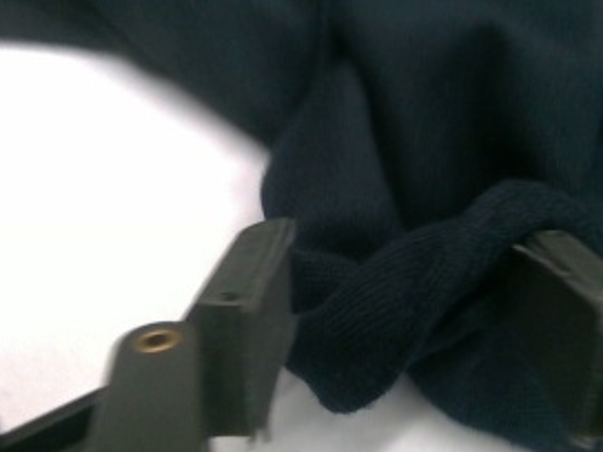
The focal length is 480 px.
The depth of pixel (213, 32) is 7.1 inches.
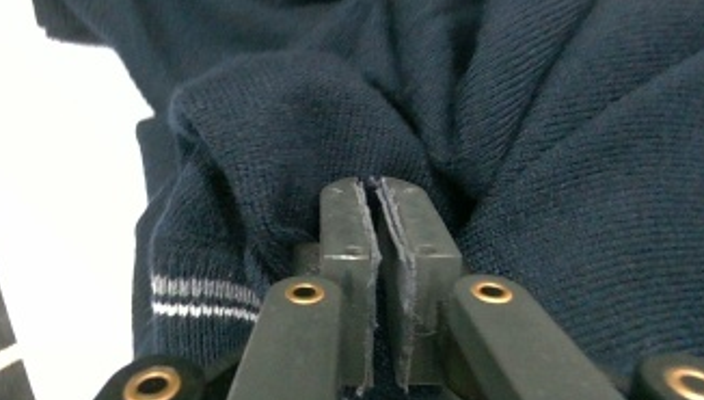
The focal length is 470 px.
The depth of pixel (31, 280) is 6.4 inches.
